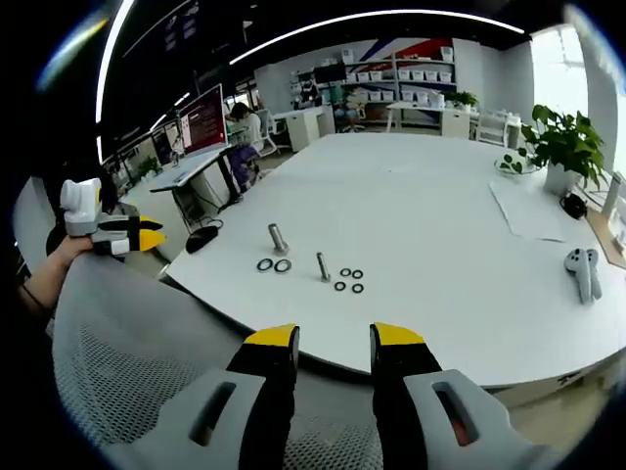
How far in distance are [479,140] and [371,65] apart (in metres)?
3.725

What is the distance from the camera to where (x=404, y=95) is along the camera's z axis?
402.1 cm

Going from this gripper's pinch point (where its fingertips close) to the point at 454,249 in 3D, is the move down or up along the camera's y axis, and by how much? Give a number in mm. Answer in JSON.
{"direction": "up", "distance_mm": 28}

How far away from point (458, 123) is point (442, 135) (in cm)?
31.2

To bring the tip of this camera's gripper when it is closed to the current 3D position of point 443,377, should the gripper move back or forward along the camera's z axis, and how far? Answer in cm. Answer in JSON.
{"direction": "back", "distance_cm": 7.6}

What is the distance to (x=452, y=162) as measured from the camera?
648mm

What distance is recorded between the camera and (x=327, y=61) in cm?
416.1

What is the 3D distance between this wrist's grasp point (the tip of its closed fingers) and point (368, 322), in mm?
165

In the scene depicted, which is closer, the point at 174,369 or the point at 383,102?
the point at 174,369

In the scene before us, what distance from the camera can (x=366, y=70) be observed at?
4.074 m

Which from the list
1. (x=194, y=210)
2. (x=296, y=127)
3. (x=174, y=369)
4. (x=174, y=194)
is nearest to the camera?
(x=174, y=369)

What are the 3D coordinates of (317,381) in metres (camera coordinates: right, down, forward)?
(-0.013, 0.194, 0.222)

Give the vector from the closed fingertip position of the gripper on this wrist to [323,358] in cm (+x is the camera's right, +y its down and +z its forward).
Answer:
(-1.7, 10.9, 11.0)

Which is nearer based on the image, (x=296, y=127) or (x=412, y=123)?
(x=296, y=127)

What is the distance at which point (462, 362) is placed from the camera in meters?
0.185

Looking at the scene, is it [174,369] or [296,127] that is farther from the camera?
[296,127]

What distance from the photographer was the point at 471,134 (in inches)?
86.71

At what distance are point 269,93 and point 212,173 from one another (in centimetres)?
445.7

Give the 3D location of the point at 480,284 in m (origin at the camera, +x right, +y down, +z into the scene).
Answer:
(0.255, 0.083, 0.266)

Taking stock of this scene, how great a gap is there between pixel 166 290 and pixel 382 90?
569.1 centimetres

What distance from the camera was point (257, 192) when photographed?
68.4 centimetres

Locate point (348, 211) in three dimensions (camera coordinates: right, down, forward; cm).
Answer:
(5.2, -5.7, 49.5)

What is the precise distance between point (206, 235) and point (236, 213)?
0.127m

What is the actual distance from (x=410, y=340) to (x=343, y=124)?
474.2cm

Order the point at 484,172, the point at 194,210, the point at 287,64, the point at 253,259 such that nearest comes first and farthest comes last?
the point at 253,259 < the point at 484,172 < the point at 194,210 < the point at 287,64

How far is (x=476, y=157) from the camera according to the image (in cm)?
67.4

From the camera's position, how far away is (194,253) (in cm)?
47.8
